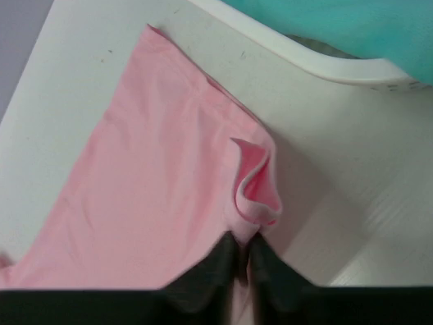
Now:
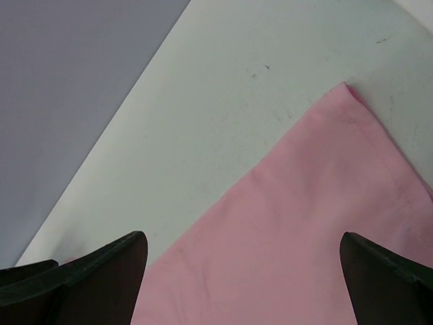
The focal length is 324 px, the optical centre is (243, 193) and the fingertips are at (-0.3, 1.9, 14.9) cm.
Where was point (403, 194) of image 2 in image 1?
[194, 84]
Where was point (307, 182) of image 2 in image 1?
[141, 104]
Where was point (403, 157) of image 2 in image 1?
[191, 62]
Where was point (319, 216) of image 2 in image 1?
[152, 123]
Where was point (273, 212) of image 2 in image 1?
[124, 138]
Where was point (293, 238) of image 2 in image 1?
[140, 149]
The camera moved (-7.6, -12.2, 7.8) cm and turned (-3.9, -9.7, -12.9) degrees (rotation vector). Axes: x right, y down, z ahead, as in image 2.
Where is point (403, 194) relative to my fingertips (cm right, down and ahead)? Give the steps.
Match in image 1: (194, 84)
Lens distortion: small
Corrected for the turn = (194, 84) rotated by (3.9, 9.7, 12.9) degrees = (277, 57)
Shift in y = 57 - 194 = -137 px
Pixels from centre = 57 - 193 = -136 px
Depth = (focal length * move down - pixels from centre * move ahead) / shift = (324 * (-12.2) - (-136) * 7.8) / (-137) = (-3952.8 - (-1060.8)) / (-137) = -2892 / (-137) = 21.1 cm
Right of the camera = (x - centre x) * depth / focal length = (403 - 243) * 21.1 / 324 = 10.4 cm
Down from the camera = (y - centre y) * depth / focal length = (194 - 193) * 21.1 / 324 = 0.1 cm
From the fingertips = (right, down, depth) - fingertips = (10.4, 0.1, 21.1) - (-0.3, 1.9, 14.9) = (10.7, -1.8, 6.2) cm
Between the fingers? no
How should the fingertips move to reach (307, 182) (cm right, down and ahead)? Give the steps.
Match in image 1: (141, 104)
Lens distortion: small
Corrected for the turn = (141, 104) rotated by (3.9, 9.7, 12.9) degrees = (221, 69)
Shift in y = 69 - 182 = -113 px
Pixels from centre = 69 - 193 = -124 px
Depth = (focal length * move down - pixels from centre * move ahead) / shift = (324 * (-12.2) - (-124) * 7.8) / (-113) = (-3952.8 - (-967.2)) / (-113) = -2985.6 / (-113) = 26.4 cm
Right of the camera = (x - centre x) * depth / focal length = (307 - 243) * 26.4 / 324 = 5.2 cm
Down from the camera = (y - centre y) * depth / focal length = (182 - 193) * 26.4 / 324 = -0.9 cm
From the fingertips = (right, down, depth) - fingertips = (5.2, -0.9, 26.4) - (-0.3, 1.9, 14.9) = (5.5, -2.8, 11.5) cm
Between the fingers? no
